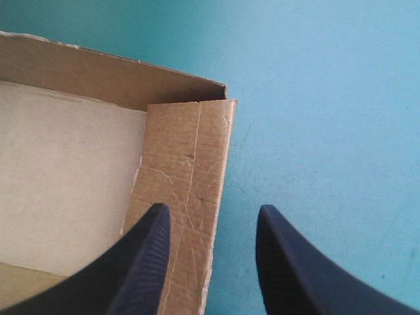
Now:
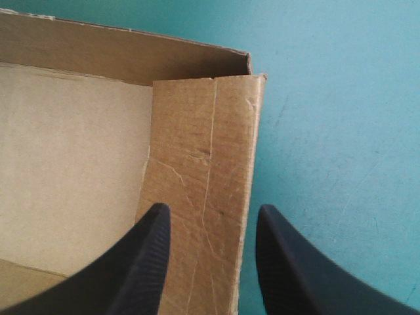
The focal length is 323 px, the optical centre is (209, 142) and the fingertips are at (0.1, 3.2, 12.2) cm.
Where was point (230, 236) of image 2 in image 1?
[208, 214]
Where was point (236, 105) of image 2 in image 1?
[215, 121]
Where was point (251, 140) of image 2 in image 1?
[225, 144]
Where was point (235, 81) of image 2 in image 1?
[214, 104]
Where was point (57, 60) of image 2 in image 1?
[63, 82]
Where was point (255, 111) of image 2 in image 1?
[229, 124]
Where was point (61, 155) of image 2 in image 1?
[55, 165]
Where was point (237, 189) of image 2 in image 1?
[214, 180]
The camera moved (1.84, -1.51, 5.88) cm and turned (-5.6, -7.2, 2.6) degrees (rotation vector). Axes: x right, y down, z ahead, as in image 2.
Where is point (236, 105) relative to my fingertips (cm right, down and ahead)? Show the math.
Match in image 1: (215, 121)
Lens distortion: small
With the camera's turn undone = (215, 121) rotated by (5.6, 7.2, -2.6) degrees = (255, 87)
Disparity in x = 255 − 236 = 19 px
Pixels from centre = 255 − 209 = 46 px
Depth = (focal length × move right − pixels from centre × move ahead) ÷ disparity = (323 × 1.84 − 46 × 5.88) ÷ 19 = (594.32 − 270.48) ÷ 19 = 323.84 ÷ 19 = 17.0 cm
Right of the camera = (x − centre x) × depth ÷ focal length = (236 − 209) × 17.0 ÷ 323 = 1.4 cm
Down from the camera = (y − centre y) × depth ÷ focal length = (105 − 142) × 17.0 ÷ 323 = -1.9 cm
Offset = (right, down, depth) − fingertips = (1.4, -1.9, 17.0) − (0.1, 3.2, 12.2) = (1.3, -5.1, 4.8) cm
Between the fingers? no
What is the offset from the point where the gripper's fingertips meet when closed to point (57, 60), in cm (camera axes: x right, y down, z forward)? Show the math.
Match in image 1: (63, 82)
Lens distortion: small
With the camera's turn undone = (63, 82) rotated by (5.6, 7.2, -2.6) degrees = (104, 58)
Disparity in x = 104 − 57 = 47 px
Pixels from centre = 104 − 209 = -105 px
Depth = (focal length × move right − pixels from centre × move ahead) ÷ disparity = (323 × 1.84 − (-105) × 5.88) ÷ 47 = (594.32 − (-617.4)) ÷ 47 = 1211.72 ÷ 47 = 25.8 cm
Right of the camera ≈ -11.9 cm
Down from the camera ≈ -6.5 cm
Offset = (right, down, depth) − fingertips = (-11.9, -6.5, 25.8) − (0.1, 3.2, 12.2) = (-12.0, -9.7, 13.6) cm
Between the fingers? no
